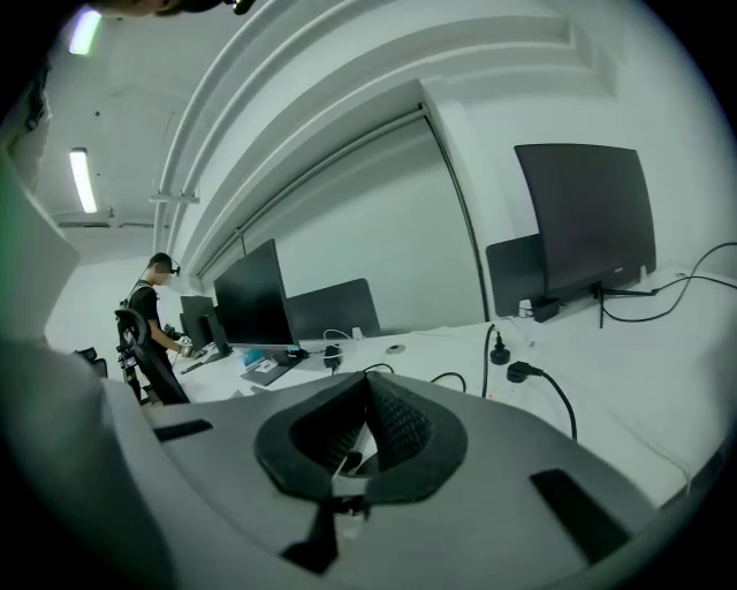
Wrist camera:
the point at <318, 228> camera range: 40.7 inches
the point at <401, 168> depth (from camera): 29.9 inches
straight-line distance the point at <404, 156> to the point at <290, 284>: 43.2 inches
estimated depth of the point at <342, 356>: 23.5 inches
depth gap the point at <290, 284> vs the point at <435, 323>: 15.4 inches
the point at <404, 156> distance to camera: 29.1 inches
